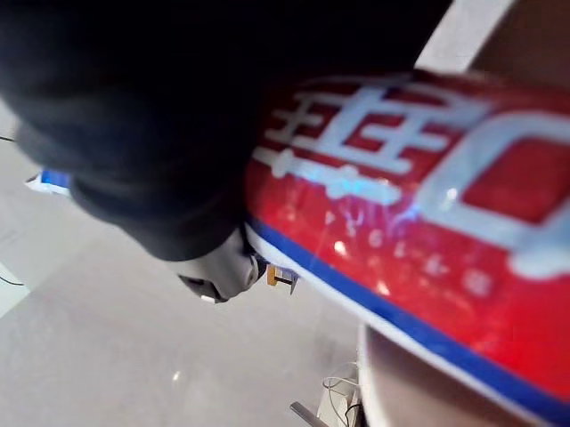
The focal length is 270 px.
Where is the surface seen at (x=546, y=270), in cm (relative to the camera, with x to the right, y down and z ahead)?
(3.6, 0.6, 3.5)

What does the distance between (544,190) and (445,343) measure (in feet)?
0.086

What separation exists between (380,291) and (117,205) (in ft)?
0.186

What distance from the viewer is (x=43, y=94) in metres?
0.041

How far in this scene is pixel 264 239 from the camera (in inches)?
2.57

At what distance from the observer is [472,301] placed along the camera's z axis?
0.039 metres

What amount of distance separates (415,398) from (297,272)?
0.105ft

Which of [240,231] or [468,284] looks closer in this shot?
[468,284]

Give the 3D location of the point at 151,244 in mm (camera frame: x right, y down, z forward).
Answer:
(-33, 6, 71)

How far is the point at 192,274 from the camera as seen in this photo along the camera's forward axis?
81 mm

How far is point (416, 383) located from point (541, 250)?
31mm

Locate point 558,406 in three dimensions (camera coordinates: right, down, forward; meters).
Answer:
(0.038, 0.025, 0.034)

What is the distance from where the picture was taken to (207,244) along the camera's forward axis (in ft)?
0.234

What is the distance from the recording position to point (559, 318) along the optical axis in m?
0.034

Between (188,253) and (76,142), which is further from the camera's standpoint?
(188,253)

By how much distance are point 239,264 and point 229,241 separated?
12mm

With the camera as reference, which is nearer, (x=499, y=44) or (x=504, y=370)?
(x=504, y=370)

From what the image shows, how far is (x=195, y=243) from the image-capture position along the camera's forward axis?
0.229 ft

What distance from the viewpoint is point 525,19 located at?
0.064m

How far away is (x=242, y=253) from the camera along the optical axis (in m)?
0.082

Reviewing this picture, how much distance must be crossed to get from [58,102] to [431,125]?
0.204ft
